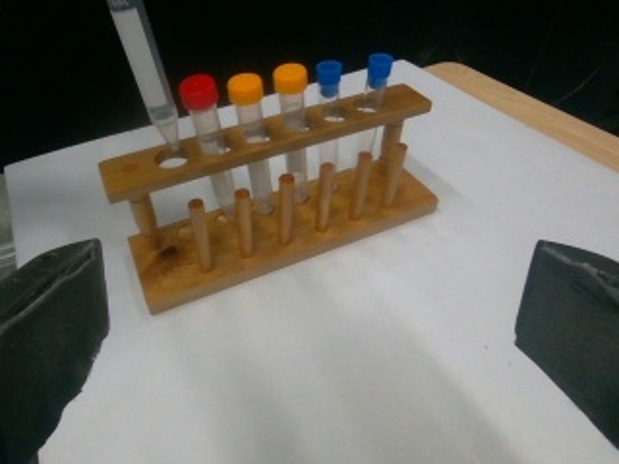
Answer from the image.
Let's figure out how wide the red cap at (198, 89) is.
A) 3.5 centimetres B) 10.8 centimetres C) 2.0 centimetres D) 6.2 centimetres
C) 2.0 centimetres
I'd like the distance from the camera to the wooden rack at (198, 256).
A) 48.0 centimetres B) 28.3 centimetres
B) 28.3 centimetres
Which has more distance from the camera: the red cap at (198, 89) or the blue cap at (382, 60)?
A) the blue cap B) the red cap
A) the blue cap
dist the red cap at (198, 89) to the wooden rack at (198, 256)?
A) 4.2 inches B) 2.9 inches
A) 4.2 inches
